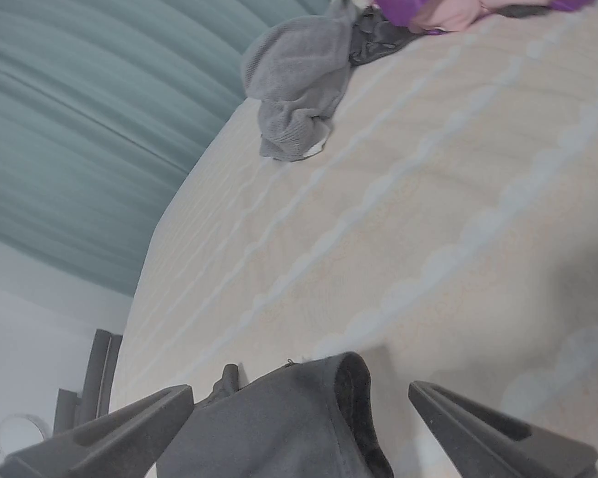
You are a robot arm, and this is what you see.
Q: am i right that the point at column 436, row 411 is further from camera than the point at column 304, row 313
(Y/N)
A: N
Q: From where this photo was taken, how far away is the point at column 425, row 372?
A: 96 mm
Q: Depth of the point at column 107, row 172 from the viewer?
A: 1349 mm
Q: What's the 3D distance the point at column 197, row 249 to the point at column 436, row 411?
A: 451 mm
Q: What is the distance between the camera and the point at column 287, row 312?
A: 183 mm
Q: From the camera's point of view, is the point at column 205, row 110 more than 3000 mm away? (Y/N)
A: N
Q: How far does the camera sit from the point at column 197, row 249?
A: 439 mm
